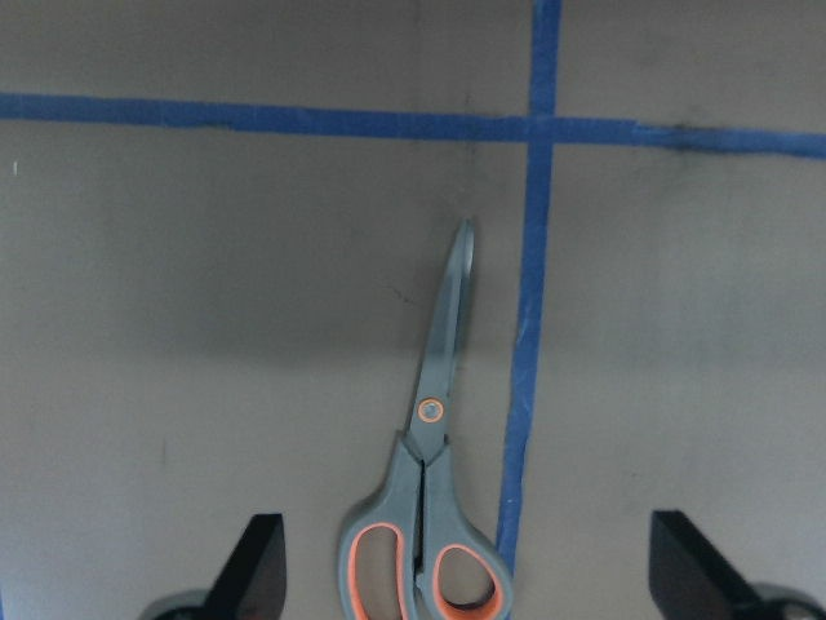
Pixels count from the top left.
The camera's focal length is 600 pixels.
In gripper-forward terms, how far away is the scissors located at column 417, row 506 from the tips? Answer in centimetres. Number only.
10.1
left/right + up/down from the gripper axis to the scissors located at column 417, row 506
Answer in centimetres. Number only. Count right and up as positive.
(-1.2, -4.0)
